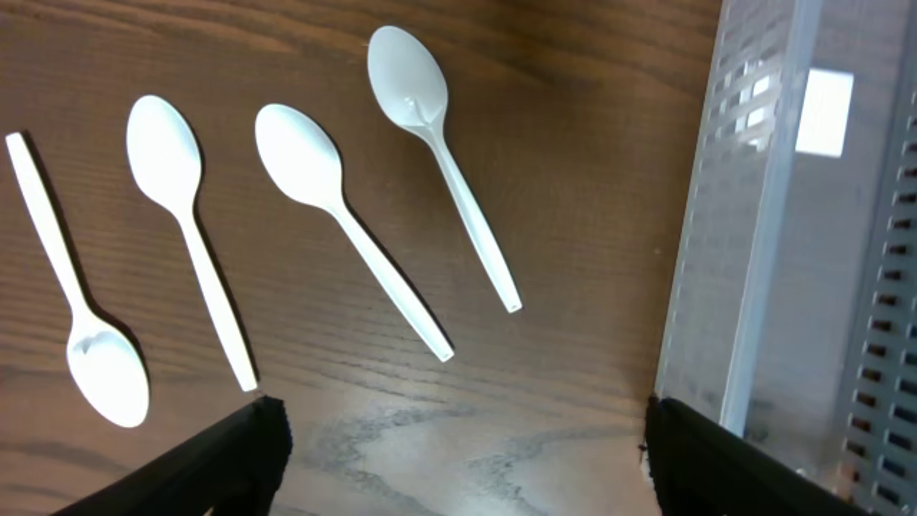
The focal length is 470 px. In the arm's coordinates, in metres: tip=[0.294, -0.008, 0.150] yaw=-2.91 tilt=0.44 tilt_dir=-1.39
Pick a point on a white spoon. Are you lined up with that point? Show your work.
White spoon: pixel (406, 73)
Spot straight below the gripper: (452, 316)
Gap right in the picture ~ -0.026 m
Gap up in the picture ~ 0.130 m
Picture right, in the arm's axes = (cos(yaw), sin(yaw)) = (cos(-2.91), sin(-2.91)) = (-0.973, -0.230)
Picture up, in the arm's axes = (-sin(yaw), cos(yaw)) = (0.230, -0.973)
Move = gap right * picture right + gap up * picture up = -0.026 * (-0.973, -0.230) + 0.130 * (0.230, -0.973) = (0.055, -0.121) m
Target = tip + move = (0.294, -0.008) + (0.055, -0.121) = (0.349, -0.129) m
Distance to move = sqrt(0.055**2 + (-0.121)**2) = 0.133 m
Lined up (within 0.02 m)? 0.133 >= 0.02, so no
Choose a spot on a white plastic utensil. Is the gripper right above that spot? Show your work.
White plastic utensil: pixel (297, 151)
Spot straight below the gripper: (452, 316)
Gap right in the picture ~ -0.084 m
Gap up in the picture ~ 0.089 m
Picture right, in the arm's axes = (cos(yaw), sin(yaw)) = (cos(-2.91), sin(-2.91)) = (-0.973, -0.230)
Picture up, in the arm's axes = (-sin(yaw), cos(yaw)) = (0.230, -0.973)
Move = gap right * picture right + gap up * picture up = -0.084 * (-0.973, -0.230) + 0.089 * (0.230, -0.973) = (0.102, -0.067) m
Target = tip + move = (0.294, -0.008) + (0.102, -0.067) = (0.396, -0.075) m
Distance to move = sqrt(0.102**2 + (-0.067)**2) = 0.122 m
Lined up (within 0.02 m)? 0.122 >= 0.02, so no
